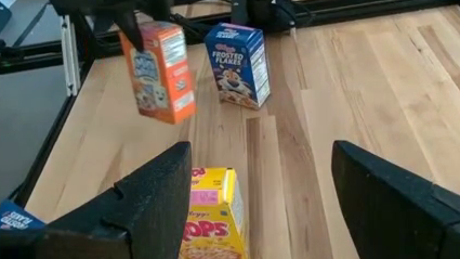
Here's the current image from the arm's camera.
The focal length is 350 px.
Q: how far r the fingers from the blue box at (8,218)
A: 32.5 centimetres
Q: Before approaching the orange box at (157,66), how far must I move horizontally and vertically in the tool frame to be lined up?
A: left: 10.4 centimetres / down: 6.4 centimetres
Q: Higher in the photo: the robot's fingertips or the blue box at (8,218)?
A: the robot's fingertips
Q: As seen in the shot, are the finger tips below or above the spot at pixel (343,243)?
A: above
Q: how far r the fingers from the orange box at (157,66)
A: 34.3 centimetres
